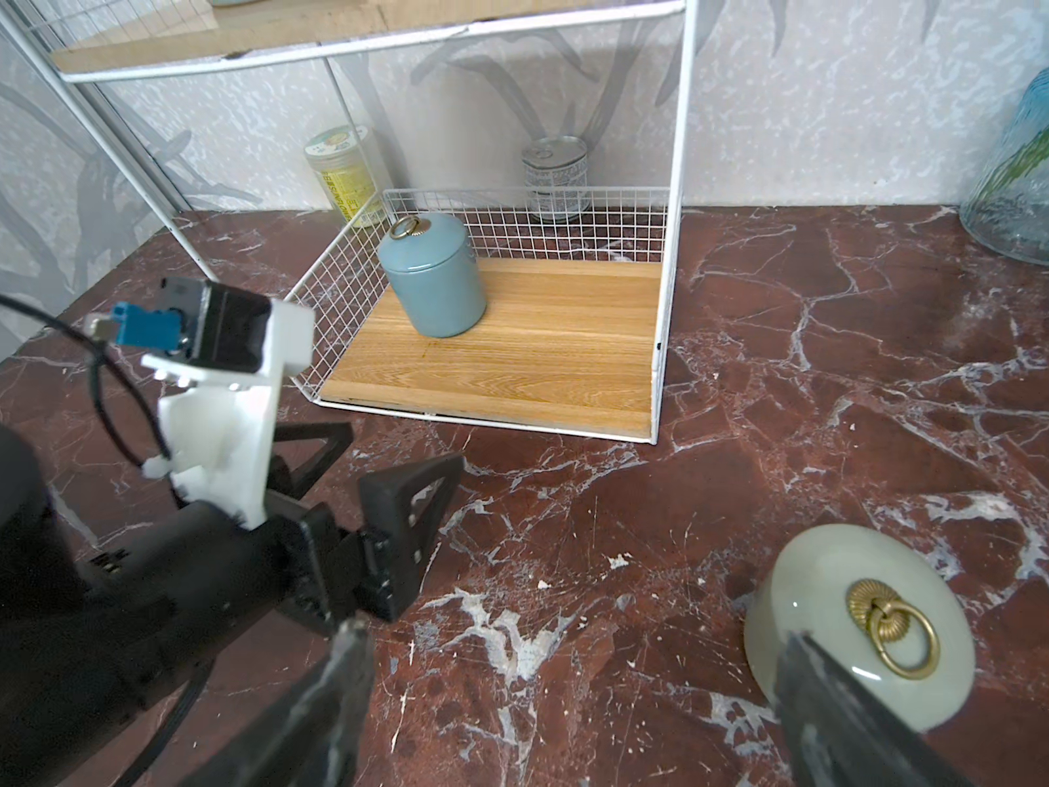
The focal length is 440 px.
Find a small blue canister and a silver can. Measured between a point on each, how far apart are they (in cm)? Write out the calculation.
Small blue canister: at (427, 255), depth ≈ 35.3 cm
Silver can: at (554, 157), depth ≈ 49.2 cm
Offset across the image ≈ 17.3 cm
Depth offset = 49.2 − 35.3 = 13.9 cm
Distance = √(offset across the image² + depth offset²) = √(17.3² + 13.9²) = 22.2 cm
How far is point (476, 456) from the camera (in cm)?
34.8
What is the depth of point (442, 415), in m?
0.38
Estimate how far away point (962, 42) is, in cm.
40.1
